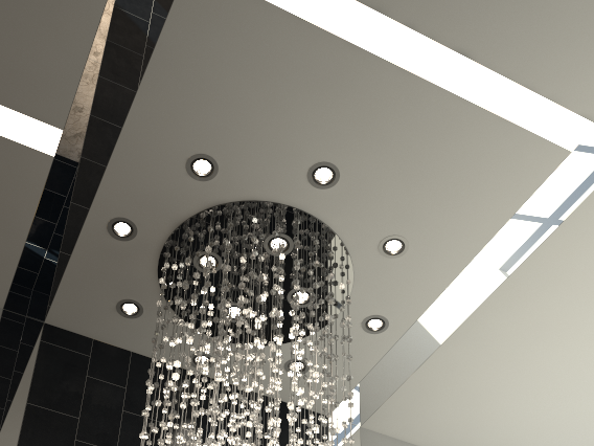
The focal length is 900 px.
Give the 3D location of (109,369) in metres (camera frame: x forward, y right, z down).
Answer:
(6.46, -1.35, 1.01)

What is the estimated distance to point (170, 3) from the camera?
4970 mm

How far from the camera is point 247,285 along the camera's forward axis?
20.4 ft

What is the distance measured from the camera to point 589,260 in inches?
239

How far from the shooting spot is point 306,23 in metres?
5.04

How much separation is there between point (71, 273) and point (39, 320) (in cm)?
67

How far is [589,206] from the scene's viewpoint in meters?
5.78

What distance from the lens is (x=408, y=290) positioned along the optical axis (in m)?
6.24

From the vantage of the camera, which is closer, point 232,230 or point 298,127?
point 298,127

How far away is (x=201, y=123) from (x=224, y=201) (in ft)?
1.82

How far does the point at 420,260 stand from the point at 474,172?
2.35ft

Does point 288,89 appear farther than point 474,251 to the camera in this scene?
No

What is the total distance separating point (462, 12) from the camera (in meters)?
5.00

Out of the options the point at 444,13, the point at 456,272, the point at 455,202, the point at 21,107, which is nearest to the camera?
the point at 444,13

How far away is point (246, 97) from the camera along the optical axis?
17.4ft

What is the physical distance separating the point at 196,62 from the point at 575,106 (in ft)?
6.72

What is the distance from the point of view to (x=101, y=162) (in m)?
5.58

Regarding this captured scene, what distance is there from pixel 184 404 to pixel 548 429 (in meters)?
3.60

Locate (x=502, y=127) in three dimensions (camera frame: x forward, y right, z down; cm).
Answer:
(542, 113, -49)

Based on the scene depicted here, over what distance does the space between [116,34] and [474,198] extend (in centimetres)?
225

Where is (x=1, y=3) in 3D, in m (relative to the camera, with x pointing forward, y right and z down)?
(4.97, -1.49, -1.06)

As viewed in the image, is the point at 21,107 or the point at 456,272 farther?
the point at 456,272

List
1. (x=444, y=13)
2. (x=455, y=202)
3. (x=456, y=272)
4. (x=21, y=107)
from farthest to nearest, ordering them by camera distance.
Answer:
(x=456, y=272) → (x=455, y=202) → (x=21, y=107) → (x=444, y=13)
